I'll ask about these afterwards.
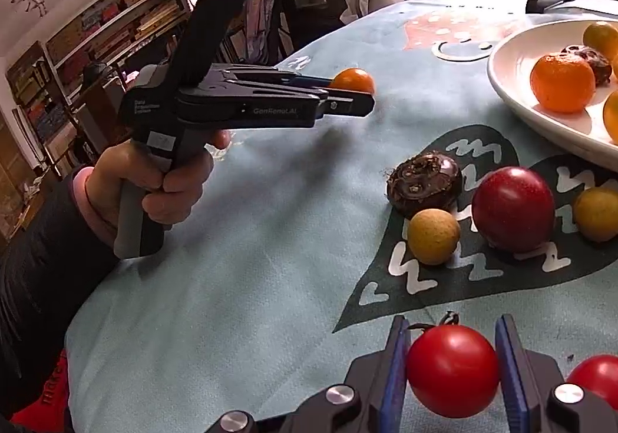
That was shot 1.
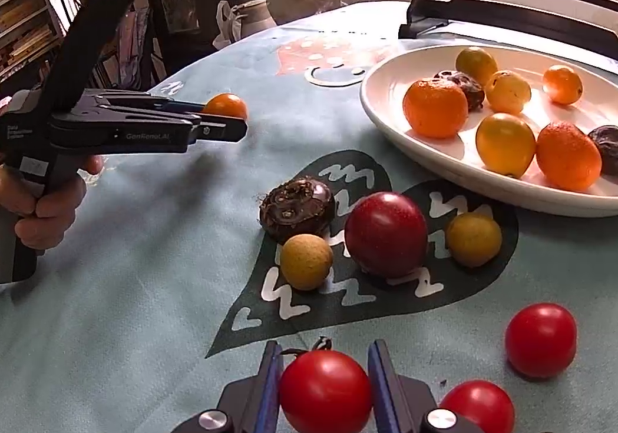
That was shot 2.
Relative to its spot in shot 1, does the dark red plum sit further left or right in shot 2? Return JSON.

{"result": "left"}

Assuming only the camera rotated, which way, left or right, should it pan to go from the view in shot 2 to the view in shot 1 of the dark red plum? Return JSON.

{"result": "left"}

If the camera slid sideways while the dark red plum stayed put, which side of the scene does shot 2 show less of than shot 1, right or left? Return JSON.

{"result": "left"}

